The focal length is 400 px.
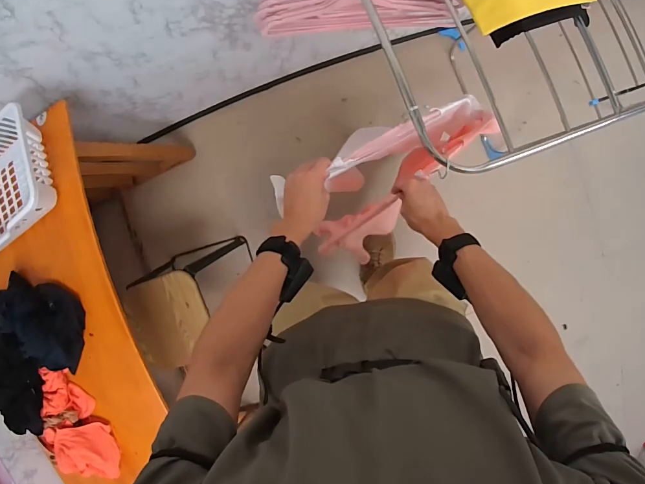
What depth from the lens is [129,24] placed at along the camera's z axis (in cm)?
67.1

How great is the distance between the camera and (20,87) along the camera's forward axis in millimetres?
677

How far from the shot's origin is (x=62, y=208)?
2.411 feet

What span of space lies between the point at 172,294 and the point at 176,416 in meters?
0.785

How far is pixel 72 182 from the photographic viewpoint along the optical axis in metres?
0.722

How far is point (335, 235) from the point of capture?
748 millimetres

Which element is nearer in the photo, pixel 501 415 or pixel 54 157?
pixel 501 415

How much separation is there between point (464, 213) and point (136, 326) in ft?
3.718

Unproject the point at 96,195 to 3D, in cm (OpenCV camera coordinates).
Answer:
(-85.3, -15.7, 132.2)

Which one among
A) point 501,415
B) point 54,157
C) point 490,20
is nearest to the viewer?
point 501,415

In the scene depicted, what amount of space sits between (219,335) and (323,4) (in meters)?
0.600

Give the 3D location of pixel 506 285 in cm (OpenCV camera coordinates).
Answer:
(21.2, 5.4, 42.7)

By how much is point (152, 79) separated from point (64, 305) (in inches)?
24.94

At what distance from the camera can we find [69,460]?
0.693 m

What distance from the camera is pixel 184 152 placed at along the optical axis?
4.523 feet

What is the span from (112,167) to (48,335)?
2.482ft

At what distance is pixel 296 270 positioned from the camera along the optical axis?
1.841 feet

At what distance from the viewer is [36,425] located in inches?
28.18

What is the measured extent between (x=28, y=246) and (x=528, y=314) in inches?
39.29

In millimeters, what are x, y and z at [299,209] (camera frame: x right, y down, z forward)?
(-33, -45, 568)

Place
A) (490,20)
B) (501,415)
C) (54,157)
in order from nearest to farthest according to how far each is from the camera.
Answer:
(501,415) → (490,20) → (54,157)

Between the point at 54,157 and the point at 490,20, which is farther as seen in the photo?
the point at 54,157
